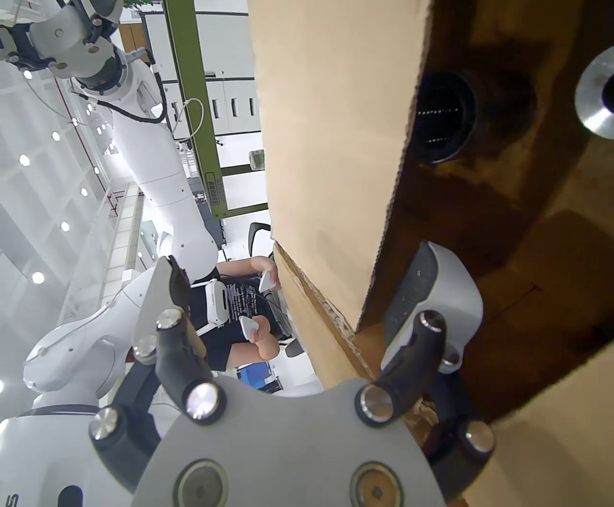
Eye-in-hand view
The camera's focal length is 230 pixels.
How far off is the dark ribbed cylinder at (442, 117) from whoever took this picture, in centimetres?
12.5 cm
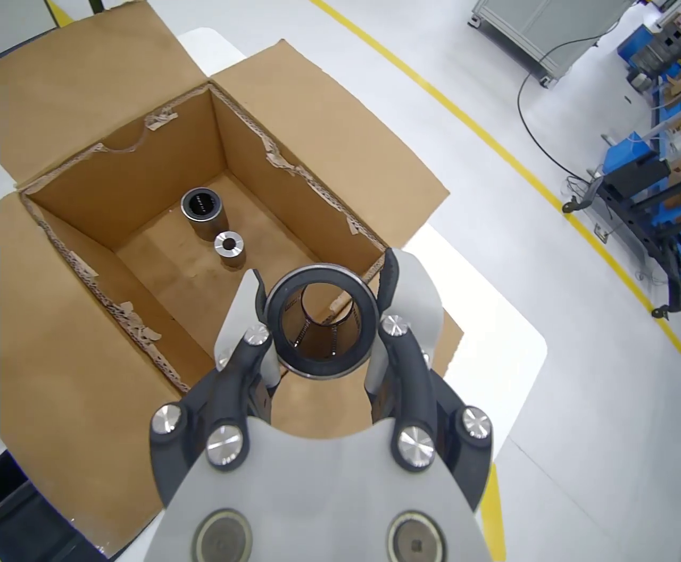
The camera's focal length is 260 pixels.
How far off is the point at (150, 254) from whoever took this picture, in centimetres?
36.6 cm
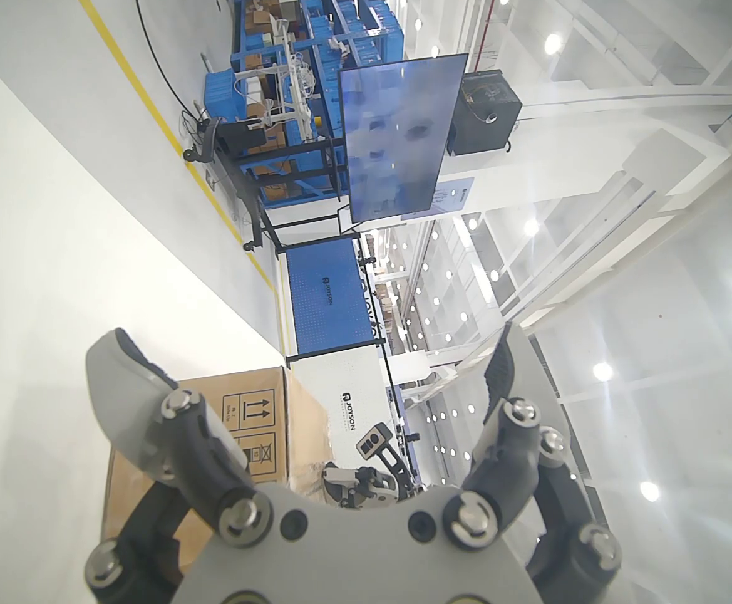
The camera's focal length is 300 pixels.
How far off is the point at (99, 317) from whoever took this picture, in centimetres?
26.4 cm
